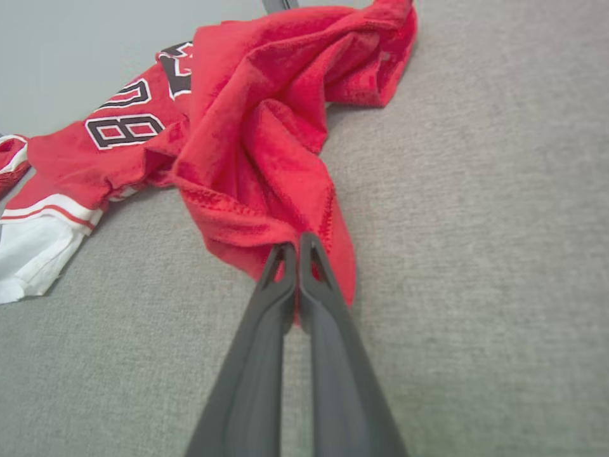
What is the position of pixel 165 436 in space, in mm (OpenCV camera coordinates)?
(-55, 82, 121)

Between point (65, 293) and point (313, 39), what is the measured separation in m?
0.210

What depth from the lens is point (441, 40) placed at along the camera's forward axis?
0.193 m

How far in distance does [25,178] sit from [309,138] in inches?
15.68

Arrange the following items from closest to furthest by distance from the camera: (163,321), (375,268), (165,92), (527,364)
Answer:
(527,364) → (375,268) → (163,321) → (165,92)

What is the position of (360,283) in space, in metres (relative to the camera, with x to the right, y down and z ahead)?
(0.022, 0.022, 0.123)

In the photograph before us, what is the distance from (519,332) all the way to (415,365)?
0.110ft

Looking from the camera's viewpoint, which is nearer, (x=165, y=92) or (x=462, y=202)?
(x=462, y=202)

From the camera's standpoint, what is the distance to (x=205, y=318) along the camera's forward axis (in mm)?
143

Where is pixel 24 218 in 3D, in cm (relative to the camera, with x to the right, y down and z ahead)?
(-21.5, -0.8, 23.0)

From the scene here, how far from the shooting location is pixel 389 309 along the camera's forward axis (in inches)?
4.51

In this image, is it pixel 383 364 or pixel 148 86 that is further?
pixel 148 86

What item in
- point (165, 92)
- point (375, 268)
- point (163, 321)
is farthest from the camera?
point (165, 92)

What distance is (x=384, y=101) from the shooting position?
0.173 m

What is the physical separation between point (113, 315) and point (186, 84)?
16.0 cm

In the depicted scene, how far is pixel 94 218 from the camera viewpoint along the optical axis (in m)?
0.209

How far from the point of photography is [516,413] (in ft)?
0.283

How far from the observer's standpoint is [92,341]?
161 millimetres

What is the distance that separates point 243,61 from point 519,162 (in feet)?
0.413

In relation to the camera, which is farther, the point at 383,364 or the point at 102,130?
the point at 102,130

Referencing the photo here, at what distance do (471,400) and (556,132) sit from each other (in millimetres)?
111

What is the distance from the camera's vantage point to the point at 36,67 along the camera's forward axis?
744 mm

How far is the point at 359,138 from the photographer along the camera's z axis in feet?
0.547
